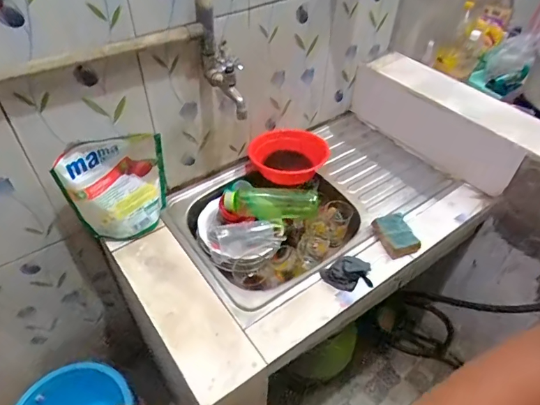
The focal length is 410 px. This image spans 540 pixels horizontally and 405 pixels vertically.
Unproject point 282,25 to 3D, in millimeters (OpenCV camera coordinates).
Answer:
(27, -385, 898)

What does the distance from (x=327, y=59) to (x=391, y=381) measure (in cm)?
104.7

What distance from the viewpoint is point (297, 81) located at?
1056 millimetres

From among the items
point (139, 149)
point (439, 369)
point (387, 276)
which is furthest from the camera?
point (439, 369)

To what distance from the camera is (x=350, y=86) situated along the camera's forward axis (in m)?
1.179

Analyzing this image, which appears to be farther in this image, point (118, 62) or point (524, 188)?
point (524, 188)

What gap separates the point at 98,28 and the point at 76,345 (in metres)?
0.855

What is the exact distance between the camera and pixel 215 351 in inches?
29.49

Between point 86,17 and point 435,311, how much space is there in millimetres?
1211

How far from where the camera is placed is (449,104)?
1036mm

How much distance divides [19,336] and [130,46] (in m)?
0.764

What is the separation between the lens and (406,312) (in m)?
1.342

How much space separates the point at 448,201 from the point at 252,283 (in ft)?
1.765

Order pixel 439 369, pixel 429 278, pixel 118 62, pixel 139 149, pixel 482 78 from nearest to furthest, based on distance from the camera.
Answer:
pixel 118 62 → pixel 139 149 → pixel 429 278 → pixel 439 369 → pixel 482 78

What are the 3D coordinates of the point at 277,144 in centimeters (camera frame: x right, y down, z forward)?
(2.0, -15.5, 111.2)

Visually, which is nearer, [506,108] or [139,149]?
[139,149]

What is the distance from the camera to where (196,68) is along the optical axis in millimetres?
832

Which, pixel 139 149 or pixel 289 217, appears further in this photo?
pixel 289 217

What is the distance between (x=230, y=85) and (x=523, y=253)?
2.758 ft

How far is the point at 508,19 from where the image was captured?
1789mm

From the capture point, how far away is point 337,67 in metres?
1.091

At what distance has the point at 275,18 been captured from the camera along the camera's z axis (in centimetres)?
87.5

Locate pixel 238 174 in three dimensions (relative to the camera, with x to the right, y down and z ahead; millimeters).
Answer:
(-82, -73, 1059)
